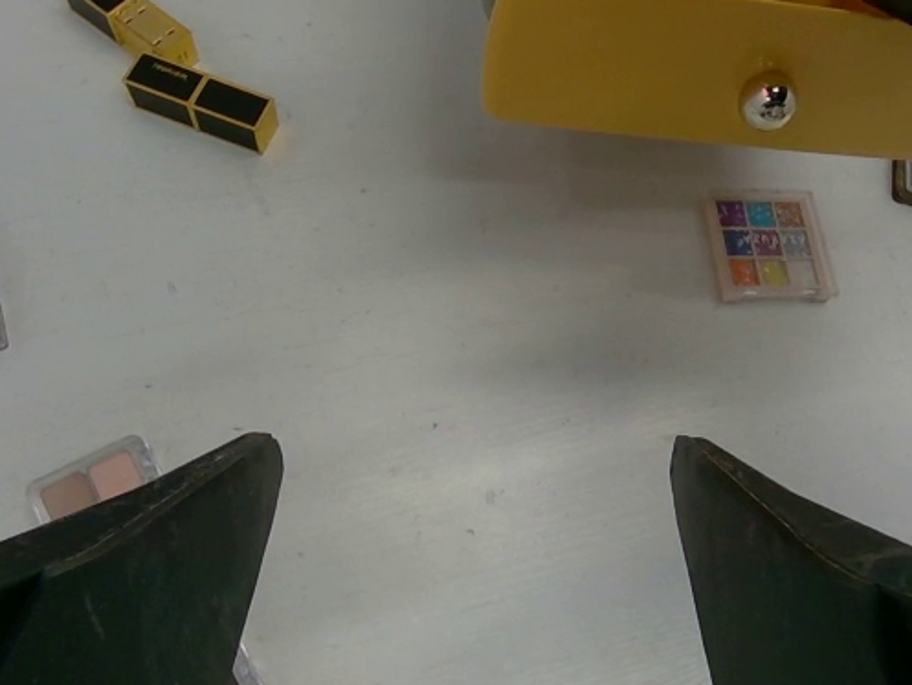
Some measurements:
How far does the TCP still need to travel forward to reach the level of the pink palette? A rough figure will do. Spell it out.
two hundred fifty-five millimetres

Tell me the sideways distance I'd have to cover to line up with the pink palette. A rough figure will do. Spell it out.
one hundred sixty-two millimetres to the right

